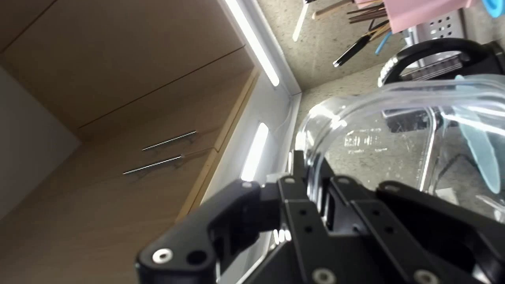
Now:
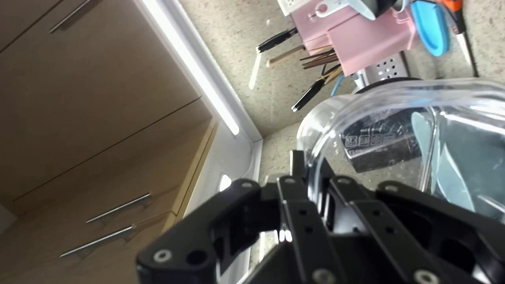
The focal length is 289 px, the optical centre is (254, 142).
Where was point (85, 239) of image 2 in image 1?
[140, 164]
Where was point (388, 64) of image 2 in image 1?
[443, 23]
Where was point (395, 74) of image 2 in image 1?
[449, 34]
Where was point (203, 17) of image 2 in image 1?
out of view
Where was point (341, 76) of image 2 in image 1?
[389, 33]
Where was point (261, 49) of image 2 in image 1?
[308, 0]
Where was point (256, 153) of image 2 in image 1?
[294, 105]
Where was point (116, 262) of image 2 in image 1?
[168, 183]
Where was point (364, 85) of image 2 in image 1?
[412, 43]
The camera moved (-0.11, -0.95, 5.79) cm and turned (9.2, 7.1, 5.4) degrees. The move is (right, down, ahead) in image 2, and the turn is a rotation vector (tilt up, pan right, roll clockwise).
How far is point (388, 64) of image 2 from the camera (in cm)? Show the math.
Match in image 1: (443, 23)
Lens distortion: small
With the camera's turn undone = (443, 23) rotated by (-9.2, -7.1, -5.4) degrees = (379, 67)
Shift in x = 379 - 388 = -9 px, too small to triangulate
Estimated depth ≈ 81.1 cm
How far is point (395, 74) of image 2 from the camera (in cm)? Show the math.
Match in image 1: (449, 34)
Lens distortion: small
With the camera's turn undone = (449, 34) rotated by (-9.2, -7.1, -5.4) degrees = (386, 76)
Shift in x = 386 - 395 = -9 px, too small to triangulate
Estimated depth ≈ 82.4 cm
